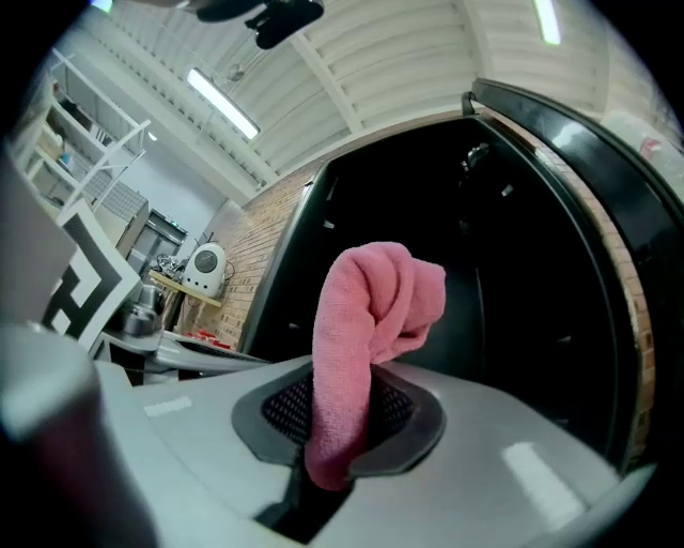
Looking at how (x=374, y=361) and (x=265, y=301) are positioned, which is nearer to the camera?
(x=374, y=361)

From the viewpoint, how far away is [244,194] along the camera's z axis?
247.4 cm

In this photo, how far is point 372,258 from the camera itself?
0.267 ft

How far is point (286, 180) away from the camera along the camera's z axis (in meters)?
1.801

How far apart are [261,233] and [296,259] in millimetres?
1338

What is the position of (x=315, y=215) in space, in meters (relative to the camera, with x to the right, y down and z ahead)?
(-0.048, -0.105, 0.280)

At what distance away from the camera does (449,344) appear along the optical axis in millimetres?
310

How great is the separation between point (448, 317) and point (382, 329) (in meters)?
0.350

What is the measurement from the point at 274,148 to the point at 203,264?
7.056 feet

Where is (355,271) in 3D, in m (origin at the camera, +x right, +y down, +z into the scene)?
(0.006, -0.001, 0.081)

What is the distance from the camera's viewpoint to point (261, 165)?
2.261 meters

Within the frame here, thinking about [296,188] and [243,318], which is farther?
[296,188]

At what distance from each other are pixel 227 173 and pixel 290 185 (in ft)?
5.729

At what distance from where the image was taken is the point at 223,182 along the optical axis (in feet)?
7.455

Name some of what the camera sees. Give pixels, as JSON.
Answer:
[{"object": "cloth", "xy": [363, 344]}]

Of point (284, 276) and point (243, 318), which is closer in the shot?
point (284, 276)

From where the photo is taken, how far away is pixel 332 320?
0.075 m

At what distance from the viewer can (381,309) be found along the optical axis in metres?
0.082
